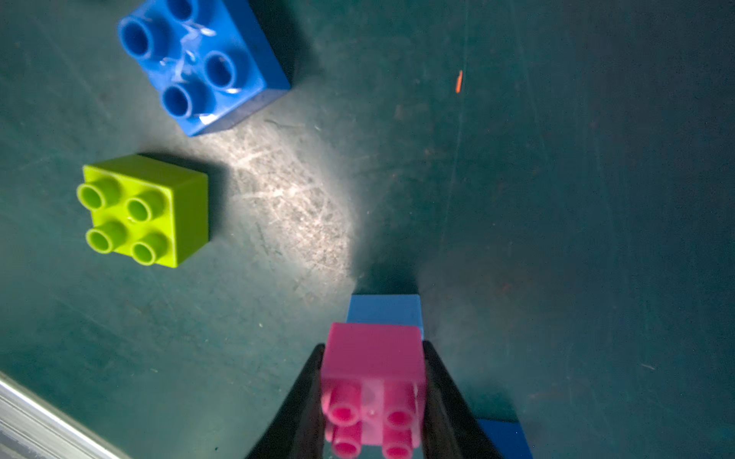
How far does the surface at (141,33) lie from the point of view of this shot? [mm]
74

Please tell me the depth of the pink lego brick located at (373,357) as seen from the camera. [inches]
3

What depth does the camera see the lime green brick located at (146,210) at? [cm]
9

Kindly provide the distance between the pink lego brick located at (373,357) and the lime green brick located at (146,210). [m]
0.09

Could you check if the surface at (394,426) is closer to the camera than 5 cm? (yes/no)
no

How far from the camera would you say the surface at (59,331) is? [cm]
15

